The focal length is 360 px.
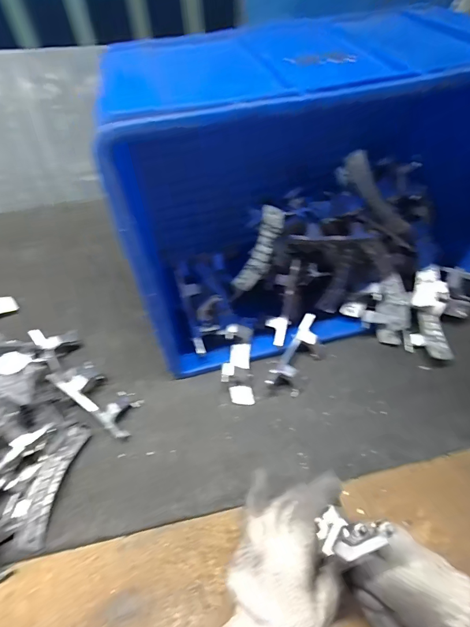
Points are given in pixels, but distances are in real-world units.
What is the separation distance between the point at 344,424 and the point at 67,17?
3.060 ft

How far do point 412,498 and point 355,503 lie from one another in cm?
7.3

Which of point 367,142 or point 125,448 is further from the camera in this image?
point 367,142

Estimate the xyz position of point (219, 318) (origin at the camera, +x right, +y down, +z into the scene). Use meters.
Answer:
(-0.027, 0.009, 0.628)

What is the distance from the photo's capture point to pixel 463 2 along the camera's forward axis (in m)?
0.835

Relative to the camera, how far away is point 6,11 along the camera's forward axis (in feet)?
2.313

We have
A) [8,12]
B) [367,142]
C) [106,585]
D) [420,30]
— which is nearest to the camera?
[106,585]

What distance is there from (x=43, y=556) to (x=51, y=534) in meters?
0.030

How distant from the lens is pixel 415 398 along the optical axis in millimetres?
572

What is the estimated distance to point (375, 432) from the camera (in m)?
0.533

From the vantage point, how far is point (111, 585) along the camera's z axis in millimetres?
429

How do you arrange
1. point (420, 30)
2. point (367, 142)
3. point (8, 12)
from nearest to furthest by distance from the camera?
point (420, 30) → point (367, 142) → point (8, 12)

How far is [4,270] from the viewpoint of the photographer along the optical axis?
0.802 m

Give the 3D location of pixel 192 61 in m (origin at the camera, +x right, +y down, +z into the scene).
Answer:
(-0.054, -0.322, 0.460)

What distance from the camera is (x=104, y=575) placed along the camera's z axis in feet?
1.436

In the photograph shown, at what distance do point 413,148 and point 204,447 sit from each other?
0.560 m

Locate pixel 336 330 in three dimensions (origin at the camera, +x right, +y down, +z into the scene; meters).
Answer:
(0.173, 0.029, 0.615)

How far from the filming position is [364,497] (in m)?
0.476

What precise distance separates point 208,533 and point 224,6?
1.036 m

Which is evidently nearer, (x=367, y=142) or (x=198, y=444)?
(x=198, y=444)

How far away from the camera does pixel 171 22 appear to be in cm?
81.4

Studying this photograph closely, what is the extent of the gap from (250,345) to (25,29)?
784mm
